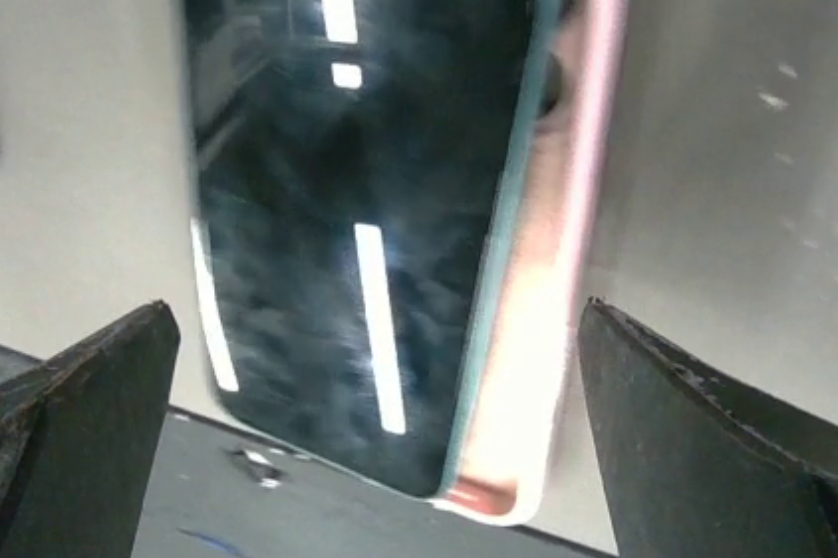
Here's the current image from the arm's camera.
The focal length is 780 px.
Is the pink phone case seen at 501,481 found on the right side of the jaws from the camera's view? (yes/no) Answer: yes
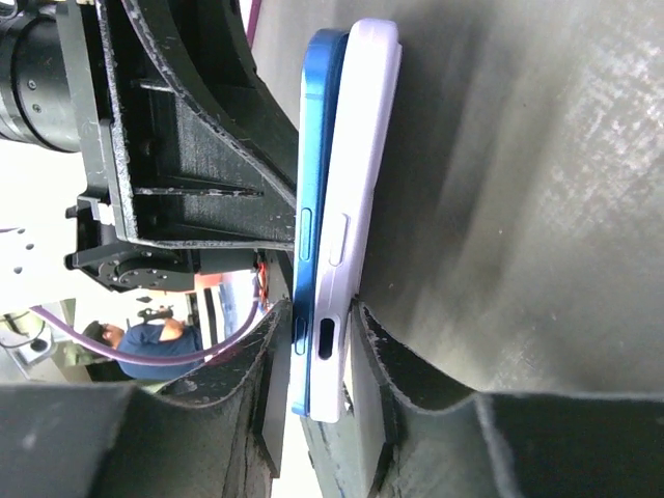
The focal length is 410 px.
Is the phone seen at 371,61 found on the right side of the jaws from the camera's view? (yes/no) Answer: yes
